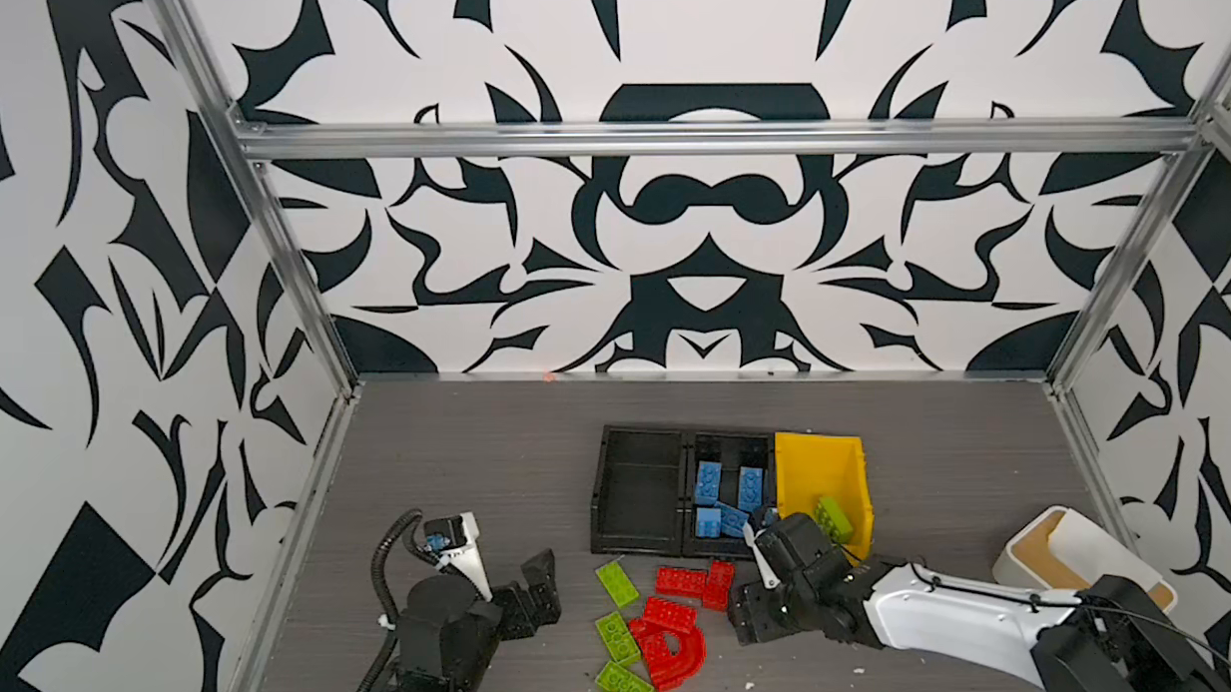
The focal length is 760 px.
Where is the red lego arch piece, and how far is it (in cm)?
(673, 646), 94.1 cm
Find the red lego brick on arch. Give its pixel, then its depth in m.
(670, 613), 0.933 m
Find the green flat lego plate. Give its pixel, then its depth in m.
(612, 576), 1.002 m
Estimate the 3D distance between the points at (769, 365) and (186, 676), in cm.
93.3
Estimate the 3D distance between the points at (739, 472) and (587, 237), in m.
0.41
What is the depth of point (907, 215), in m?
1.07
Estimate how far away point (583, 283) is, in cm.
115.2
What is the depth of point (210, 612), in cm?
92.5
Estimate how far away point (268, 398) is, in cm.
106.4
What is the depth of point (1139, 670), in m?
0.53
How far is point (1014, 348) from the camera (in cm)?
125.2
